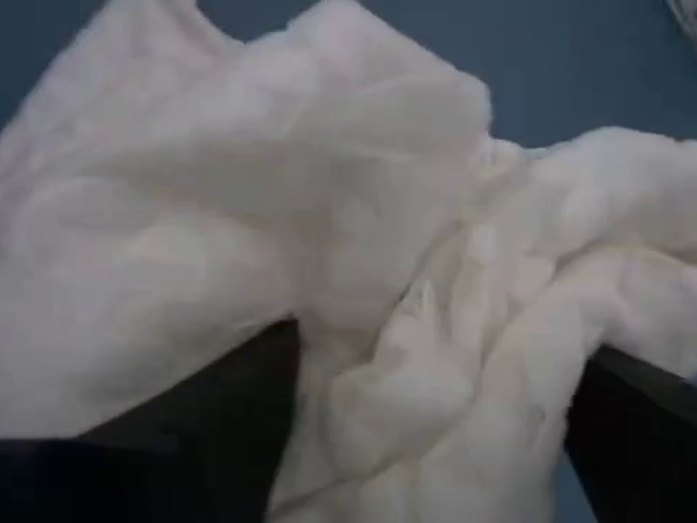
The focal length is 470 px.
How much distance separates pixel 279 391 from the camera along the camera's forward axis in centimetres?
9.1

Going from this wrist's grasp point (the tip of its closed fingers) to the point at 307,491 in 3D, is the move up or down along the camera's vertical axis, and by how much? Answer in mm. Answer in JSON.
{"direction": "down", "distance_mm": 25}

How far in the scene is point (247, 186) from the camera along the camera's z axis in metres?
0.094

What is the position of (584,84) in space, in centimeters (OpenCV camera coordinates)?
(14.9, -11.2, 28.5)

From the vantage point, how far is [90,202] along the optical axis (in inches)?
3.69

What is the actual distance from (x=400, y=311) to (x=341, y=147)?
0.034 metres

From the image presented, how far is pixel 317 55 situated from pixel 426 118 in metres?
0.024

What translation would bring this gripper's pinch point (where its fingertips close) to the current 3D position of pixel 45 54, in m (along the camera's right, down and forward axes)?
(-0.157, -0.115, 0.117)

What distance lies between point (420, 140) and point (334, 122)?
1.8 cm

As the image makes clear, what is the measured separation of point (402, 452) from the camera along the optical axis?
8.5 cm

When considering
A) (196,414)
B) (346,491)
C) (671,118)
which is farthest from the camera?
(671,118)

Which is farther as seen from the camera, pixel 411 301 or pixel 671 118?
pixel 671 118

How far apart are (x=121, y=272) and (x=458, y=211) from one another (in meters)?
0.066

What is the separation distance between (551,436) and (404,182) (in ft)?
0.180

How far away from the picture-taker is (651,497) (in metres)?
0.066

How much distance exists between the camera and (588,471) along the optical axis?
3.26 inches

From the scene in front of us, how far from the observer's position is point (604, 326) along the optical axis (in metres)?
0.083

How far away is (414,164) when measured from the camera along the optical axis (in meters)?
0.094

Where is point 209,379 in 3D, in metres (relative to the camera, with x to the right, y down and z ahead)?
(-0.022, 0.019, 0.077)

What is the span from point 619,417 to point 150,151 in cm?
9.6

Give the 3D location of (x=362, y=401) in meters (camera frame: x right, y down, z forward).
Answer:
(0.003, 0.026, 0.086)

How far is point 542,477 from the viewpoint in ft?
0.264

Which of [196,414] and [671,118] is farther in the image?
[671,118]

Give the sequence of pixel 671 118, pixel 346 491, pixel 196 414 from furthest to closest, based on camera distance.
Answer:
pixel 671 118, pixel 346 491, pixel 196 414

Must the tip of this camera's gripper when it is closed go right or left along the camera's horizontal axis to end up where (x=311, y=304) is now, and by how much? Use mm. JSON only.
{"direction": "left", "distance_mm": 27}

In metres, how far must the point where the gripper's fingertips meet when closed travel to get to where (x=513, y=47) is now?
0.246

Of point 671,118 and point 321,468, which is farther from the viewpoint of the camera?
point 671,118
